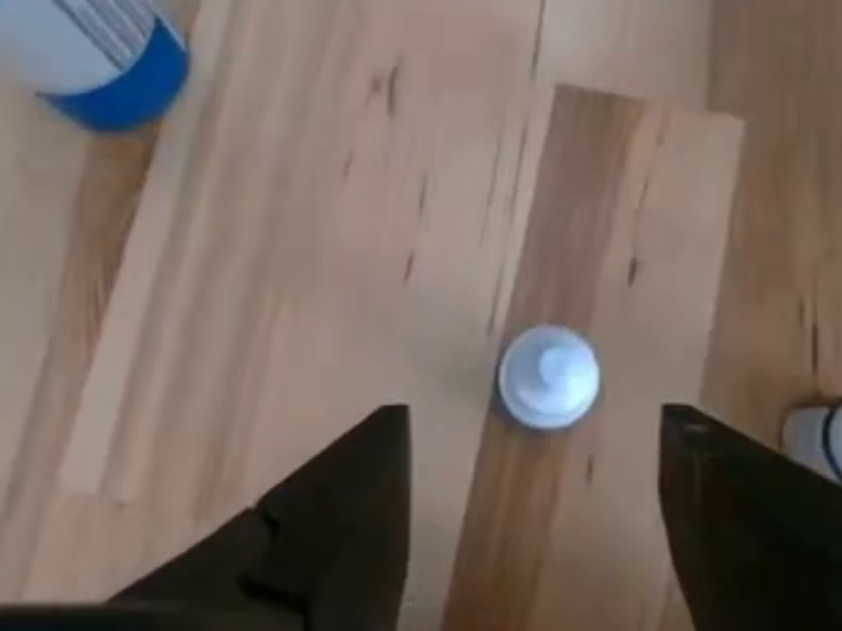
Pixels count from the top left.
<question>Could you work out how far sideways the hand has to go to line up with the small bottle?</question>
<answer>2 mm right</answer>
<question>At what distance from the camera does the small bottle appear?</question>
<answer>About 127 mm</answer>
